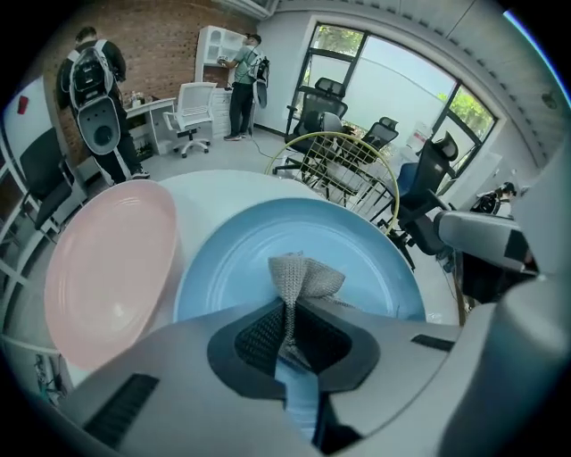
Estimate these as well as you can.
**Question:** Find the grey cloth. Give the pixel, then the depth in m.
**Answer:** (300,275), 0.08 m

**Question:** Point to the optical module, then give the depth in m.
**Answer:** Not visible.

